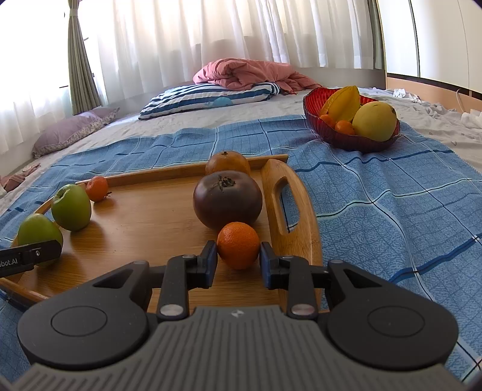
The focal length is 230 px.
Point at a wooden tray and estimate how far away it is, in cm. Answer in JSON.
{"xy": [148, 220], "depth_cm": 24.4}
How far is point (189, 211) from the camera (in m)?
0.25
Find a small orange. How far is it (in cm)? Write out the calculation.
Pixel: (238, 242)
Opposite edges: (222, 228), (254, 261)
Apparent size = sqrt((254 - 222)**2 + (261 - 228)**2) = 46 px
Real size ~ 2.9 cm
Distance = focal length * real size / apparent size = 230 * 2.9 / 46 = 14.5 cm
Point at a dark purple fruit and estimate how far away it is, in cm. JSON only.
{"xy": [225, 197], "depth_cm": 19.2}
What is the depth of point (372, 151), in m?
0.35
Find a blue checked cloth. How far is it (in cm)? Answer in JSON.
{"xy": [399, 212], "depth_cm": 19.2}
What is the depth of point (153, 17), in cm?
115.2
